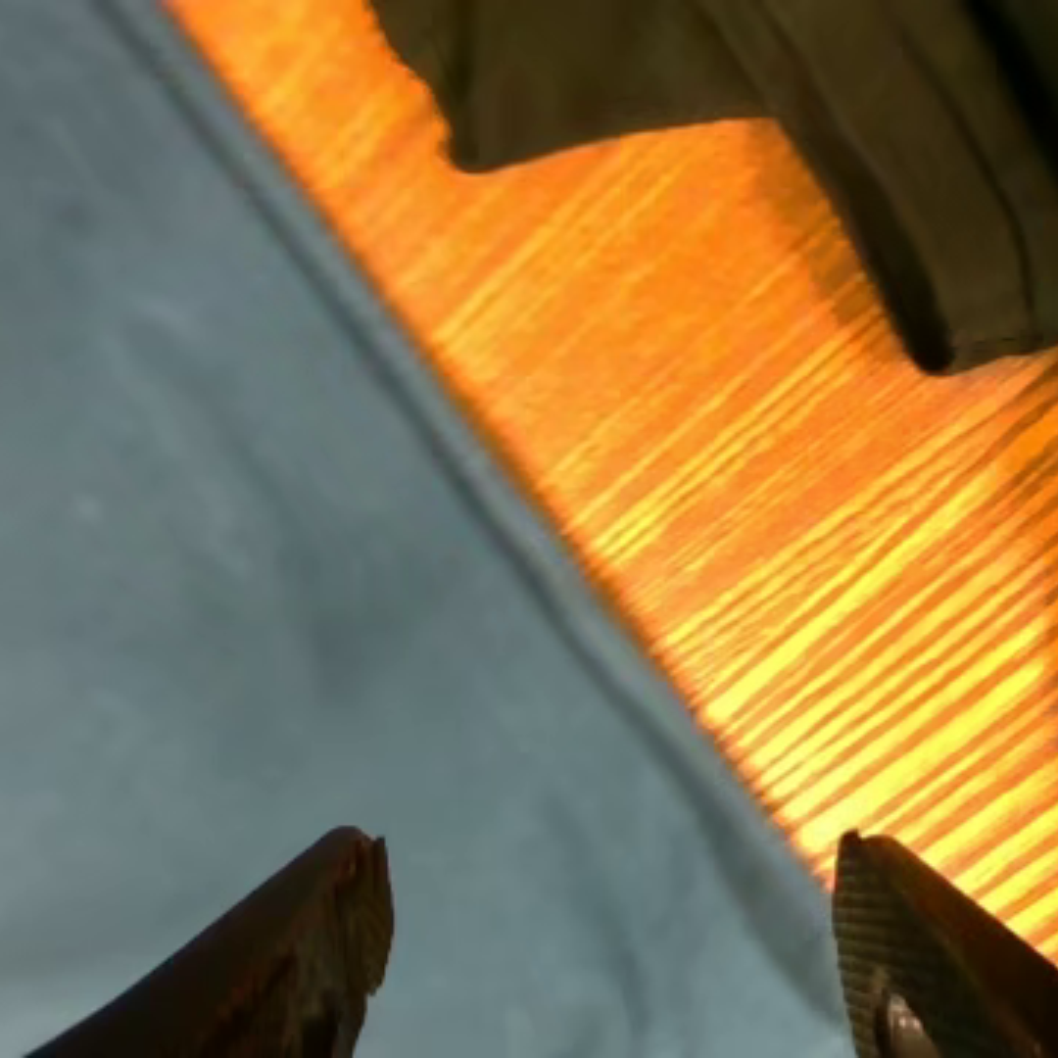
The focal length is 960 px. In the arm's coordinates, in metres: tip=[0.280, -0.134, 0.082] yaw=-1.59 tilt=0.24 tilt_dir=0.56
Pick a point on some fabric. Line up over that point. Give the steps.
Fabric: at (139, 606)
Going straight down, the gripper lands at: (678, 595)
Error right in the image ≈ -0.119 m
Error up in the image ≈ -0.009 m
Image right, in the arm's axes = (cos(yaw), sin(yaw)) = (cos(-1.59), sin(-1.59)) = (-0.019, -1.000)
Image up, in the arm's axes = (-sin(yaw), cos(yaw)) = (1.000, -0.019)
Move = error right × image right + error up × image up = -0.119 × (-0.019, -1.000) + (-0.009) × (1.000, -0.019) = (-0.007, 0.119) m
Target = tip + move = (0.280, -0.134) + (-0.007, 0.119) = (0.273, -0.015) m
Length of the move = √((-0.007)² + 0.119²) = 0.119 m
Lined up to begin with (within 0.02 m)? 0.119 ≥ 0.02, so no
